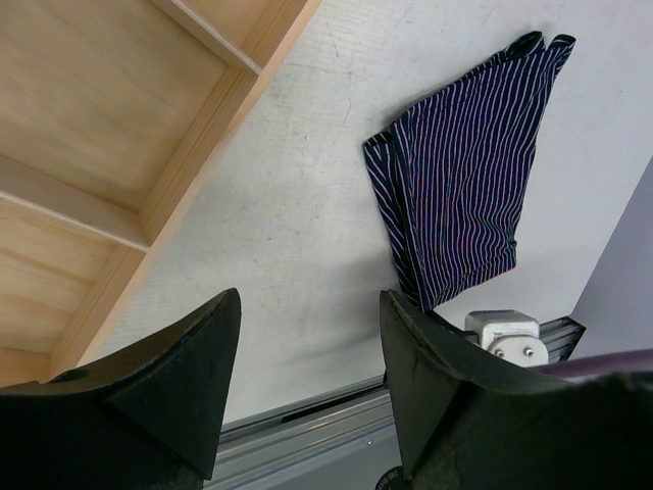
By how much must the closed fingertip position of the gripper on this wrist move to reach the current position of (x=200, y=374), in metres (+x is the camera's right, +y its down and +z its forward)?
(-0.027, 0.015, -0.048)

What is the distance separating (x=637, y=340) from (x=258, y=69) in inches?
30.99

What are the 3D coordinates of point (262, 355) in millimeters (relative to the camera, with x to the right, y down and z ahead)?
(-55, 95, 360)

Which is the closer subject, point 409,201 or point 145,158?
point 145,158

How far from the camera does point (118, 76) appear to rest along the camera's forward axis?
20.8 cm

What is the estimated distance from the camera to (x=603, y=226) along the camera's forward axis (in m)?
0.609

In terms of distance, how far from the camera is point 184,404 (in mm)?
91

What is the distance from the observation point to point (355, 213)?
341 millimetres

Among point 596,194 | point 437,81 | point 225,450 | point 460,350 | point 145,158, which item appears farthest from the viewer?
point 596,194

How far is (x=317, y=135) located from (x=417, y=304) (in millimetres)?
215

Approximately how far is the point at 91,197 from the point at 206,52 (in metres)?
0.103

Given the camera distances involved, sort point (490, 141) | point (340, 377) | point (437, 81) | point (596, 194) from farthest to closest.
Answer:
point (596, 194) → point (340, 377) → point (490, 141) → point (437, 81)

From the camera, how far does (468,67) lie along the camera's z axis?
333 millimetres

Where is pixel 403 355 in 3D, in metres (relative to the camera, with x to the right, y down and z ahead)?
(0.021, 0.028, 0.106)

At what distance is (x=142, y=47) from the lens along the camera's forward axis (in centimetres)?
20.7

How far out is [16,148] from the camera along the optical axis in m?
0.198

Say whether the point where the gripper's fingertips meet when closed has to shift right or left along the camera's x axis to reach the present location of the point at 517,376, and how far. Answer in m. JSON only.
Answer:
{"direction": "right", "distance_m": 0.039}

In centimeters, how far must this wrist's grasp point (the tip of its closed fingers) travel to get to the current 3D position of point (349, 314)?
25.3

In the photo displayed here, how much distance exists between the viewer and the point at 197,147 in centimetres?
21.9

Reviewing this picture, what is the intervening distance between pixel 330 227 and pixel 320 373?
16.7 cm

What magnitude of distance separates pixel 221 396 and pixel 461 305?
1.405ft

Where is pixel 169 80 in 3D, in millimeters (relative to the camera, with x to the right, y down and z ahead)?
(-86, -94, 221)

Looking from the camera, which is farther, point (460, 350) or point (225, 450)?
point (225, 450)

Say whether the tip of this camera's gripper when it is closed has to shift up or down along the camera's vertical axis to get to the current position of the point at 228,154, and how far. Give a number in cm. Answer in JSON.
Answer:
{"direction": "up", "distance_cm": 7.9}

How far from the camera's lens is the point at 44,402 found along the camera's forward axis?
0.151ft

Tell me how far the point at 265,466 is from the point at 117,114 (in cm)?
38.8

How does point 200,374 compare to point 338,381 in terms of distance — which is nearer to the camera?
point 200,374
